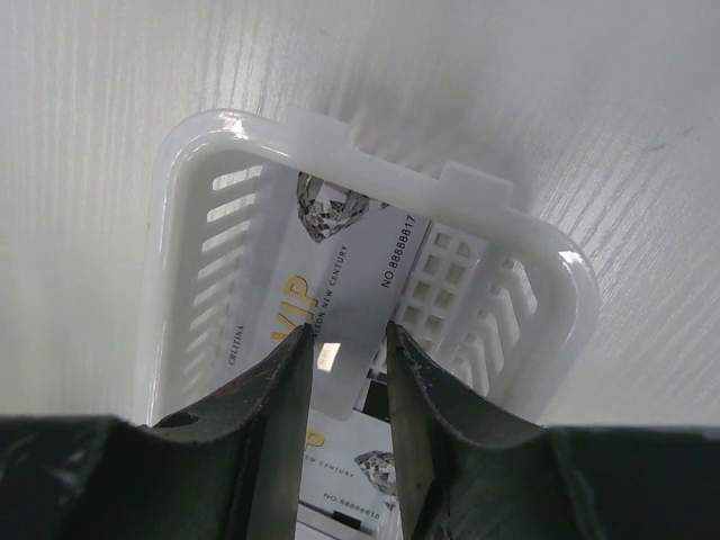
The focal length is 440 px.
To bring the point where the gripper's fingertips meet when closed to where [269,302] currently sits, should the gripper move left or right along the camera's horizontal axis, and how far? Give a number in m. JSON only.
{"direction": "left", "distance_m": 0.027}

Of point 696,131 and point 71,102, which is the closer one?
point 696,131

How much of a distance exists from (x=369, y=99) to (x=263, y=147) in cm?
4.2

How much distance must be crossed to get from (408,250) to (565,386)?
7.0cm

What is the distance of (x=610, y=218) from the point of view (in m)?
0.12

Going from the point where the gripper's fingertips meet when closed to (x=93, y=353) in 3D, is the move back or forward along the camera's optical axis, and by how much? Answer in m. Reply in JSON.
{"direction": "forward", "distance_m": 0.046}

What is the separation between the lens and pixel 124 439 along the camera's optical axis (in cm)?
3.3

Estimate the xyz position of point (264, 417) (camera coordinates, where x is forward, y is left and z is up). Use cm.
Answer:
(7.3, 1.6, -2.4)

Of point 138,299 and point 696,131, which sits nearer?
point 696,131

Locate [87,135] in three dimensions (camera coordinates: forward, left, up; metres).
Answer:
(0.149, 0.093, 0.047)

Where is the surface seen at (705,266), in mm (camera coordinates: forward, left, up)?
(118, -94, 2)

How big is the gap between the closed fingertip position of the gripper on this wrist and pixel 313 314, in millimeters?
14

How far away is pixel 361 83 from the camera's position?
0.12m

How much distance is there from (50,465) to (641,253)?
0.14 m

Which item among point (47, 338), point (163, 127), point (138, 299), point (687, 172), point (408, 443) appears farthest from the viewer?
point (47, 338)

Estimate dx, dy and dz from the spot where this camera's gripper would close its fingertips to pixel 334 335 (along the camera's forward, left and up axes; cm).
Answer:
(0.2, 0.5, -0.1)

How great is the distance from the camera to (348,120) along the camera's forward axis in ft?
0.41

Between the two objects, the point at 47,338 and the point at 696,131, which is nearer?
the point at 696,131

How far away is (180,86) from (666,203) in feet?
0.47

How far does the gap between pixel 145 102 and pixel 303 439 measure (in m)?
0.11

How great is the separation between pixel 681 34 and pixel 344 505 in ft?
0.63

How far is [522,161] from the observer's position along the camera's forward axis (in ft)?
0.39

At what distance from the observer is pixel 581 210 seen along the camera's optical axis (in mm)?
120

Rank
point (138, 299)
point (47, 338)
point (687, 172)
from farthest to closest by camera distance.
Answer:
point (47, 338) → point (138, 299) → point (687, 172)

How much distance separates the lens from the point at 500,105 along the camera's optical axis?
0.12 m

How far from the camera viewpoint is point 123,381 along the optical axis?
0.648 ft

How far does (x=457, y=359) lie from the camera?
0.483 ft
